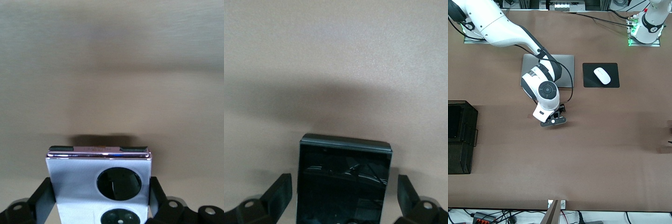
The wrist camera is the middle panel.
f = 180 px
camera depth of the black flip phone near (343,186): 139 mm
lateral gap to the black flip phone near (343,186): left: 1 mm
